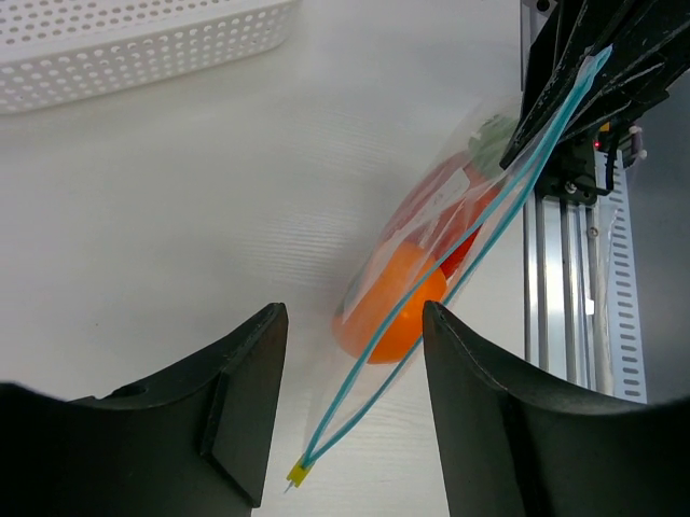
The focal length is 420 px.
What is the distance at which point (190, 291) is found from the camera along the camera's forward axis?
337 millimetres

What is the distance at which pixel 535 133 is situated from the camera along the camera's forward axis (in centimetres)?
16.1

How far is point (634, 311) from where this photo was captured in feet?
1.42

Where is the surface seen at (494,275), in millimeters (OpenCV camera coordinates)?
(139, 15, 408)

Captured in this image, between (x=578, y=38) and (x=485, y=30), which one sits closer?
(x=578, y=38)

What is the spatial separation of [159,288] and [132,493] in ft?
0.99

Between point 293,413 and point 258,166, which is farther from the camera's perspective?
point 258,166

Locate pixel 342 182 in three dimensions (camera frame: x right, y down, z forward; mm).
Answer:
(-8, -72, 394)

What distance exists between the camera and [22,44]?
0.27 m

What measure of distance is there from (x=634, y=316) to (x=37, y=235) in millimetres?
551

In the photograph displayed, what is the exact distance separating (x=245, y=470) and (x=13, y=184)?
13.73 inches

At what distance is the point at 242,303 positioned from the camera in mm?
344

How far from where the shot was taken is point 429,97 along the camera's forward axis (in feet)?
1.46

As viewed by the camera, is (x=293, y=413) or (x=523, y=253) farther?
(x=523, y=253)

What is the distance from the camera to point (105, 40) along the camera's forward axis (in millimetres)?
284

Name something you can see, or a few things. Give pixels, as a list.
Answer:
- zip-top bag [431,205]
- blue zip strip [372,345]

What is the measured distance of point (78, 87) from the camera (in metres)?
0.33

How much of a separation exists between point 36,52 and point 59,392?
231mm
